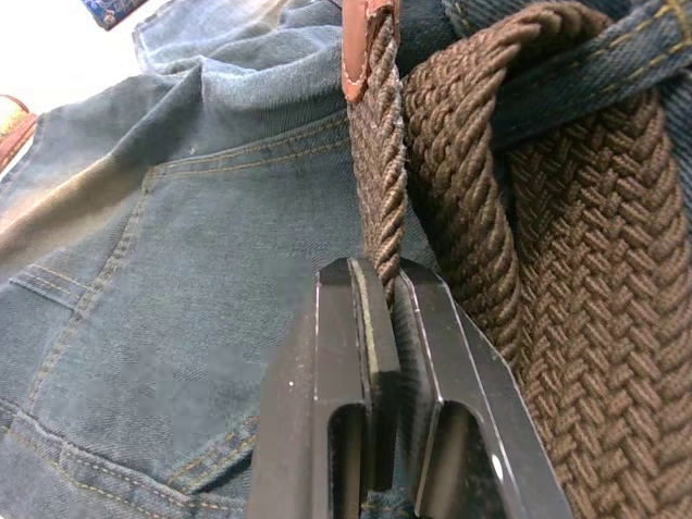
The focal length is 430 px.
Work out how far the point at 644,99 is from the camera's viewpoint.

~8.5 cm

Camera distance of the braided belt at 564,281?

~9.6 cm

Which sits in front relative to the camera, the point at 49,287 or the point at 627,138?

the point at 627,138

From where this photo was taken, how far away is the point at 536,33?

~8.1 cm

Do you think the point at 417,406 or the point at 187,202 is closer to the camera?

the point at 417,406

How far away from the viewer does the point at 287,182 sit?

~19.6 cm

